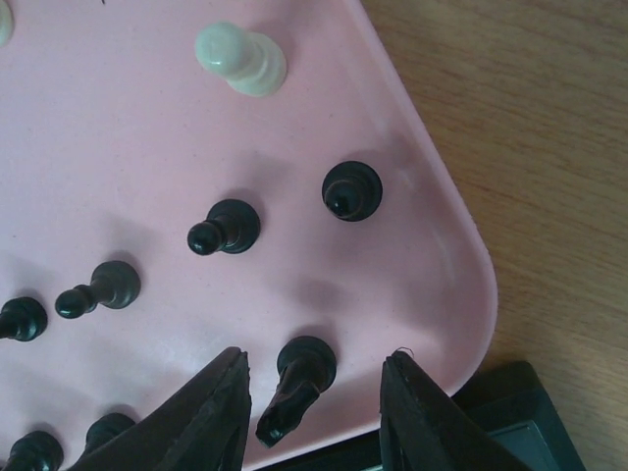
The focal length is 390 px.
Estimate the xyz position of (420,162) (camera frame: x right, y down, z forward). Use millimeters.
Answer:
(26, -18, 94)

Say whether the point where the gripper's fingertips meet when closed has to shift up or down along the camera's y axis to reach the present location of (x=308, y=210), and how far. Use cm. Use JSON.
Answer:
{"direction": "up", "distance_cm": 4.1}

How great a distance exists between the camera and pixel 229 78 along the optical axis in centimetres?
8.8

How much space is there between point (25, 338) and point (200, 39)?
11.9 centimetres

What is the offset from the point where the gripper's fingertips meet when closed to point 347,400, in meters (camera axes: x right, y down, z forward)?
(0.009, 0.015, 0.017)

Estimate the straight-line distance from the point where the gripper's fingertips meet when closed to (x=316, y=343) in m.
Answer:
0.02

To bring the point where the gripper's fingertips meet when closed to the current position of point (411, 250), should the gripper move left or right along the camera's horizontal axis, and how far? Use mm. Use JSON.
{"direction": "right", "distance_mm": 25}

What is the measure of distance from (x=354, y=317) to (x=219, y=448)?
50 mm

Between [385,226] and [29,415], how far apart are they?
152 mm

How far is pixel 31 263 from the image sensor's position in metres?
0.13

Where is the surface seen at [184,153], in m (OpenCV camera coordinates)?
(-0.038, -0.024, 0.112)

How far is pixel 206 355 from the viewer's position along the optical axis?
12.4cm

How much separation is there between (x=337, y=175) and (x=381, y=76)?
0.084 feet

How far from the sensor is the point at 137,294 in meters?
0.12

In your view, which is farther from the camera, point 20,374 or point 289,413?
point 20,374

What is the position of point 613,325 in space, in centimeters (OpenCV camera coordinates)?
(7.8, 2.4, 9.9)

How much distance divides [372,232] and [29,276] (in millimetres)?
119

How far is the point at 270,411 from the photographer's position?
0.09 metres

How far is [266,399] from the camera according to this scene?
12.2cm

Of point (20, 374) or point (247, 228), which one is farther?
point (20, 374)

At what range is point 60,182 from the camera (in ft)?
0.40

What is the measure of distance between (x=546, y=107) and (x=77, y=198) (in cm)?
13.8

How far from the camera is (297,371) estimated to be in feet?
0.34

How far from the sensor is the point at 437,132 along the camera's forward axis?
0.10m

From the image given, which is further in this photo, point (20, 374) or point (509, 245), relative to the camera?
point (20, 374)
